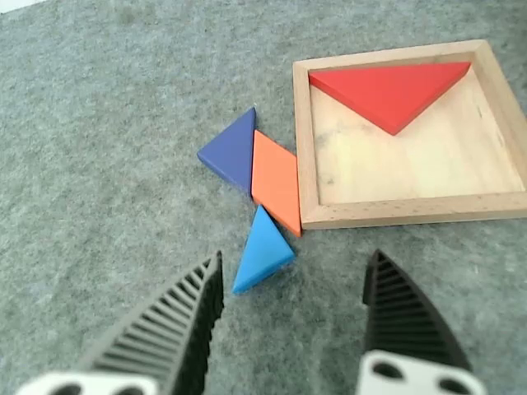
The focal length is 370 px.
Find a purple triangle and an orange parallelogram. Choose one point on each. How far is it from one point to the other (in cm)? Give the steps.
Purple triangle: pixel (232, 152), depth ≈ 21.5 cm
Orange parallelogram: pixel (275, 182), depth ≈ 20.3 cm
Offset across the image ≈ 3.0 cm
Depth offset = 21.5 − 20.3 = 1.2 cm
Distance = √(offset across the image² + depth offset²) = √(3.0² + 1.2²) = 3.2 cm
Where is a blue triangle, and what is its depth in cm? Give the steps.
Pixel: (261, 254)
Edge pixels: (244, 248), (289, 263)
Size in the image = √((289 − 244)² + (263 − 248)²) = 47 px
Actual size ≈ 2.3 cm
Distance = focal length × actual size / size in the image = 370 × 2.3 / 47 = 18.1 cm
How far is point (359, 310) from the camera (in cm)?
16.8
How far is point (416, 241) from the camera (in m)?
0.179
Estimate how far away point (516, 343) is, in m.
0.152
